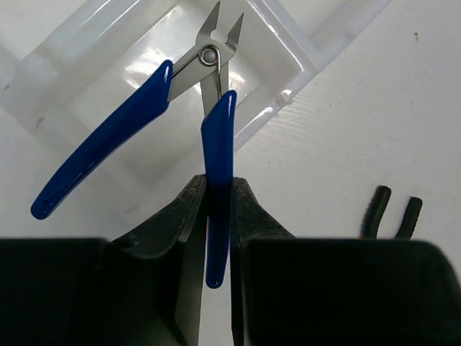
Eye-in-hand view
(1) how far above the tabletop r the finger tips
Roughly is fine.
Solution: The fingertips are 15 cm off the tabletop.
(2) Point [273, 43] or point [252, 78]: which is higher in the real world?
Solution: The one that's higher is point [273, 43].
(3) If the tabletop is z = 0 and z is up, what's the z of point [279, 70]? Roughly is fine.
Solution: Measured up from the tabletop, point [279, 70] is at 6 cm.
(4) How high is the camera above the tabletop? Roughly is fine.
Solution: The lens's height over the tabletop is 29 cm.
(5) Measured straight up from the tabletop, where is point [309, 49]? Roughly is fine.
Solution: Relative to the tabletop, the height of point [309, 49] is 8 cm.
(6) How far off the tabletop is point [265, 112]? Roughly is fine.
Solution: Relative to the tabletop, the height of point [265, 112] is 7 cm.
